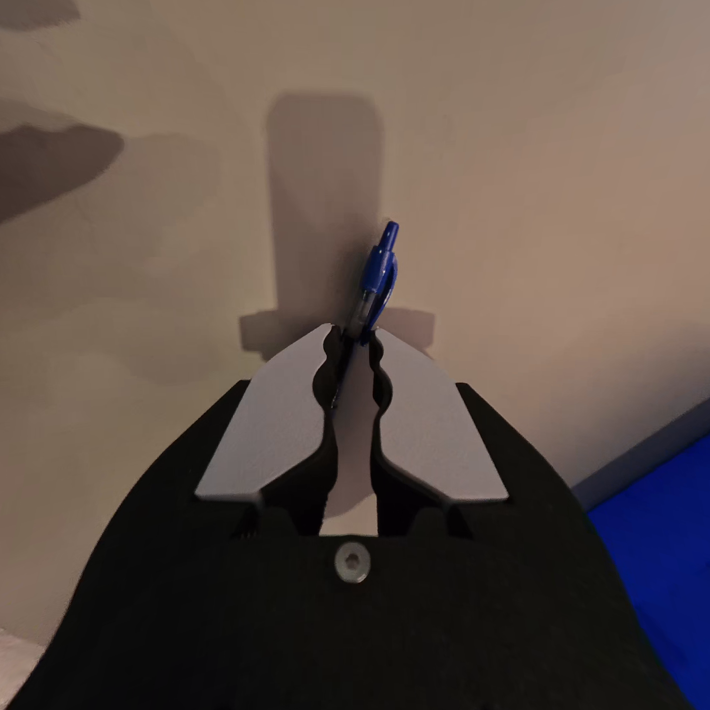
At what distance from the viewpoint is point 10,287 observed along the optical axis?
13.1 centimetres

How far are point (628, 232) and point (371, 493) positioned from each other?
19.3cm

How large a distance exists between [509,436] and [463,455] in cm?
1.5

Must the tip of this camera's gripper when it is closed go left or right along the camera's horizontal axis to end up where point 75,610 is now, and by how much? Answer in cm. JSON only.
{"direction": "left", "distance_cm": 4.2}

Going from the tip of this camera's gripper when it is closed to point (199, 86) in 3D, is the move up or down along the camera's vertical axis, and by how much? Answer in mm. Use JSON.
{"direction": "up", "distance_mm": 94}

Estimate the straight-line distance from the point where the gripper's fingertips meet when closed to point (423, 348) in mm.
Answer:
39

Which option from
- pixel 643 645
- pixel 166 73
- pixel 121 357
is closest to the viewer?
pixel 643 645

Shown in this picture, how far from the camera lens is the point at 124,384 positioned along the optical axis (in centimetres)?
14.8

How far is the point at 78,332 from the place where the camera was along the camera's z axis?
139mm

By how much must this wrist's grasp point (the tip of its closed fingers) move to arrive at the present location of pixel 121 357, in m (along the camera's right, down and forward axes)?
(-0.112, 0.012, 0.001)

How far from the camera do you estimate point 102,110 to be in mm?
115

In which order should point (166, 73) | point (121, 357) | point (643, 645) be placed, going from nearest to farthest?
point (643, 645) < point (166, 73) < point (121, 357)

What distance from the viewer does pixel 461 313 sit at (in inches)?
5.98

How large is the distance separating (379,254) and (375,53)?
7.7 cm

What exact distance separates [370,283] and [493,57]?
10.3 cm

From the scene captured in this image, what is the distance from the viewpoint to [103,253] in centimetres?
13.0

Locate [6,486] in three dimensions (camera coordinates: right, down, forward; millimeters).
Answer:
(-186, 71, 159)

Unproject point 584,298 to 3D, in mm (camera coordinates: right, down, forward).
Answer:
(119, -29, 154)

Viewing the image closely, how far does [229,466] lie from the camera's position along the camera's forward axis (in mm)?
67

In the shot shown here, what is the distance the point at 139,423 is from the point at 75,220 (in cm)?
9.7

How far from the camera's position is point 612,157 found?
0.135m

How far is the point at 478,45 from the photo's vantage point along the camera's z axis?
119mm

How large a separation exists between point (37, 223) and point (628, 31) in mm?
255

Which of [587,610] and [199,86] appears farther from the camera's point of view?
[199,86]

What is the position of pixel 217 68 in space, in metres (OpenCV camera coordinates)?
(-0.053, -0.109, 0.114)

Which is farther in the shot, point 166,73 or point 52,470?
point 52,470

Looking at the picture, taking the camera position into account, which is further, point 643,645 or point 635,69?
point 635,69
